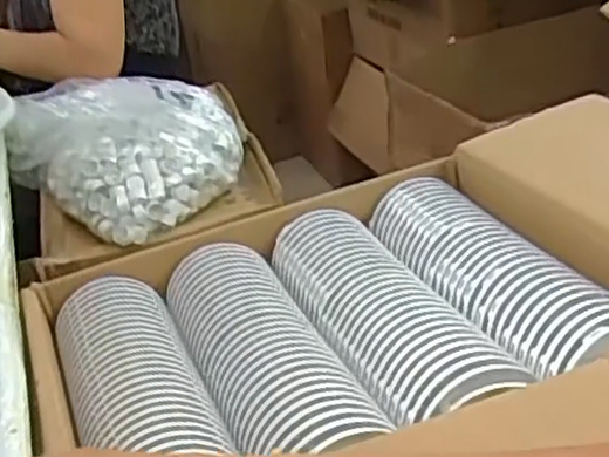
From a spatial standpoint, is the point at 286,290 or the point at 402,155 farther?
the point at 402,155

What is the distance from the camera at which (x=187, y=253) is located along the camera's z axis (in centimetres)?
87.0

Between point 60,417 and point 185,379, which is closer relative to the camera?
point 60,417

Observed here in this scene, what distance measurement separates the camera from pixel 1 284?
740 millimetres

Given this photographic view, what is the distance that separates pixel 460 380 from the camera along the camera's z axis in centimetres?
60.5

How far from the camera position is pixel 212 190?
1.045 metres

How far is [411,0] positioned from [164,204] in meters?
1.189

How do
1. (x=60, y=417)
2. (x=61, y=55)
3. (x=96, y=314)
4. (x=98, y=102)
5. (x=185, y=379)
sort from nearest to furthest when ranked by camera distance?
(x=60, y=417), (x=185, y=379), (x=96, y=314), (x=98, y=102), (x=61, y=55)

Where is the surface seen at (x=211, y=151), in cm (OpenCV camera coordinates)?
(-11.6, -9.5, 104.3)

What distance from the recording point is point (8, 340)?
67.4cm

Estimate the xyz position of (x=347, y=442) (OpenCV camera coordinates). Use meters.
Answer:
(0.029, 0.147, 0.574)

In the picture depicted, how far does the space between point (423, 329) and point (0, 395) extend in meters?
0.328

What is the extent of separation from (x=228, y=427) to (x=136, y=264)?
263 mm

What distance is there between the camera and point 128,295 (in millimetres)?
815

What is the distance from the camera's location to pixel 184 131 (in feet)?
3.428

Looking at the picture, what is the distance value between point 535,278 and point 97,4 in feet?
2.914

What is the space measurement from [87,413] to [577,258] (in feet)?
1.495

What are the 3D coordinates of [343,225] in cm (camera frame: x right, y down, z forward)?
(4.0, -0.3, 86.1)

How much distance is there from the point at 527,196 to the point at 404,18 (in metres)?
1.279

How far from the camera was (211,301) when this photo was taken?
807 millimetres

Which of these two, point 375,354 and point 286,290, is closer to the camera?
point 375,354

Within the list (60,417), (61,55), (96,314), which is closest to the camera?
(60,417)

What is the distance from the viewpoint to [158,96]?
3.616ft
